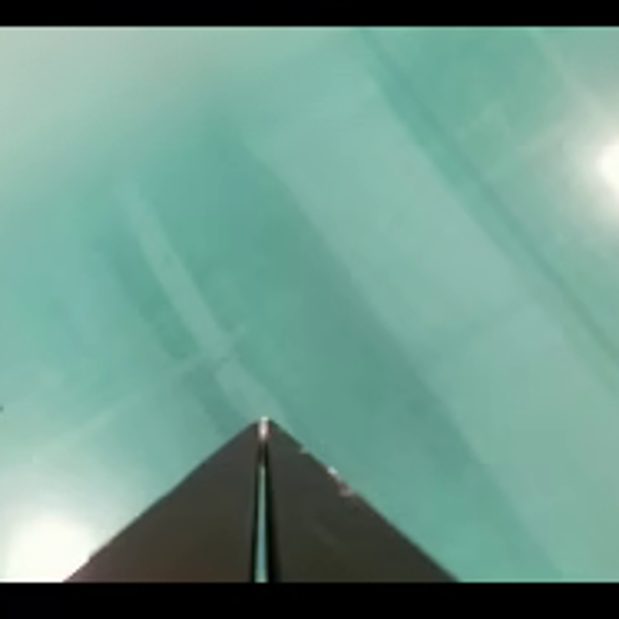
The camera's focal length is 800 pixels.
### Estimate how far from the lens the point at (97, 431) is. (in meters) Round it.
0.44 m

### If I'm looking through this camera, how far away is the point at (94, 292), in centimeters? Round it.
47 cm

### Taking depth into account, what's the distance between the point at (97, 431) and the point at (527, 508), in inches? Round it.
9 in

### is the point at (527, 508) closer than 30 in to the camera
Yep

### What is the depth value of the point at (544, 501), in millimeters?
415 mm

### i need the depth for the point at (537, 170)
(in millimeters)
464 mm

